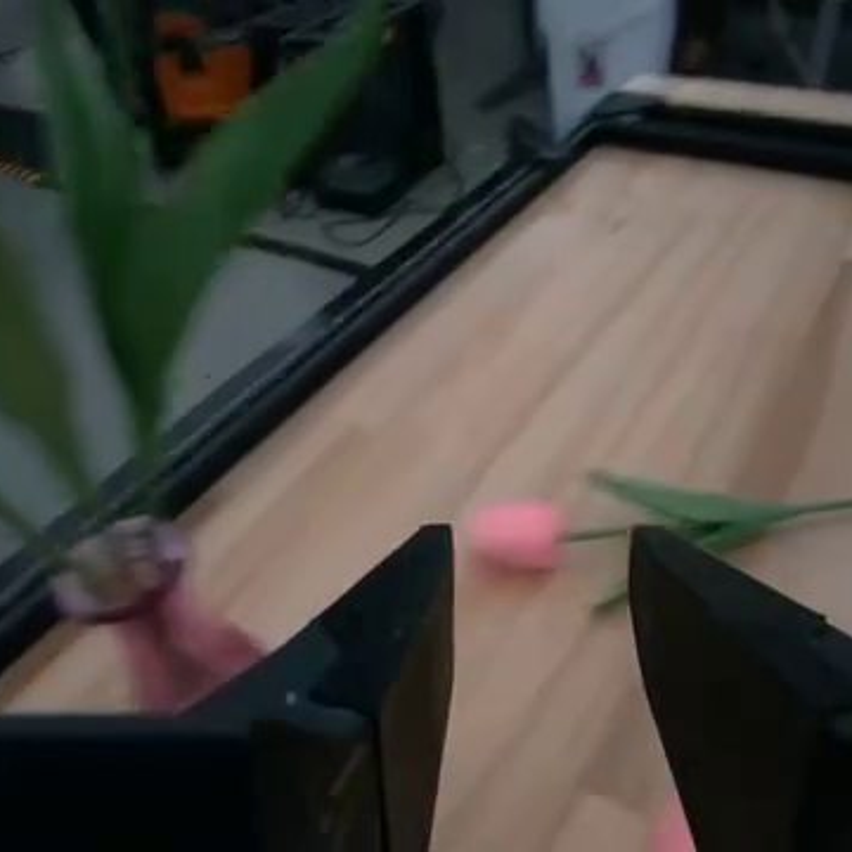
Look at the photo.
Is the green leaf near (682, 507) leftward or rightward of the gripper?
Right

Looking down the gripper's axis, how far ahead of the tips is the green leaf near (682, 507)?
0.234 metres

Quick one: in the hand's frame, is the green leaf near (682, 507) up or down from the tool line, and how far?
Down: 0.103 metres

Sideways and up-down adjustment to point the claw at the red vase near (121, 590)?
Left: 0.103 metres, then down: 0.050 metres

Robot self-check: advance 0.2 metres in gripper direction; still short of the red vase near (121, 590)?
No

